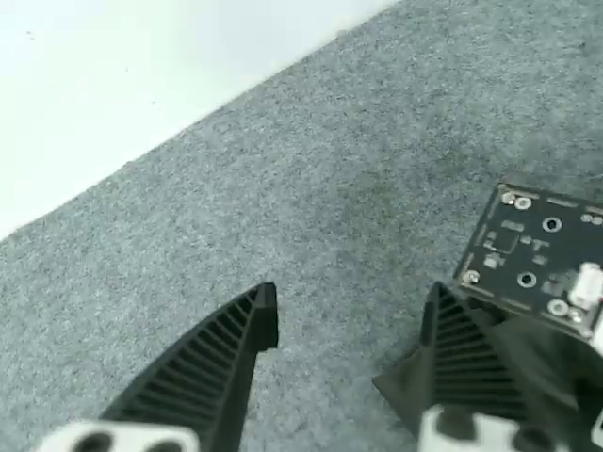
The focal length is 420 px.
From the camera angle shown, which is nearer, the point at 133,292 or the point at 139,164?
the point at 133,292

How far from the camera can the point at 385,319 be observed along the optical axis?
27.6cm

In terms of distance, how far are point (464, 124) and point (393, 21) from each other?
0.114 m

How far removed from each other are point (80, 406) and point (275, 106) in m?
0.266

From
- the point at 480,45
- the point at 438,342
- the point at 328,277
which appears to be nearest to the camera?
the point at 438,342

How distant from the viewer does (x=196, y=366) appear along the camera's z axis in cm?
9.5

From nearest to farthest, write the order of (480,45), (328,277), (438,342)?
1. (438,342)
2. (328,277)
3. (480,45)

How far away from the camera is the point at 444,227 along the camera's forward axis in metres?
0.289

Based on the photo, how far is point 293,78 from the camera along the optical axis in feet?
1.169

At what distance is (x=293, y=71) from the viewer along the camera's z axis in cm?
35.9

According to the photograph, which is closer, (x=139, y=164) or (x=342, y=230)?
(x=342, y=230)

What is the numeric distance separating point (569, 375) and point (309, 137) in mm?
228

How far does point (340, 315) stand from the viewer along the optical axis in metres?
0.282

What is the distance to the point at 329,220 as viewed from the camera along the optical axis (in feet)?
1.008

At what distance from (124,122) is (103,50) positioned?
0.205ft

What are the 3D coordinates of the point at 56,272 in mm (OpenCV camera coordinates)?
(-193, 36, 338)

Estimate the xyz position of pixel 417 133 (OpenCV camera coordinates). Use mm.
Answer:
(87, -70, 316)

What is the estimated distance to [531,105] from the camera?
305 millimetres

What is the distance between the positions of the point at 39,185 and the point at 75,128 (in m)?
0.061

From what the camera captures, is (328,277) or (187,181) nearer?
(328,277)

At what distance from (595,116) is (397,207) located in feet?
0.488

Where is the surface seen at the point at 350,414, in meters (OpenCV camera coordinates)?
(0.030, 0.115, 0.261)

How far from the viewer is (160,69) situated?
0.311m
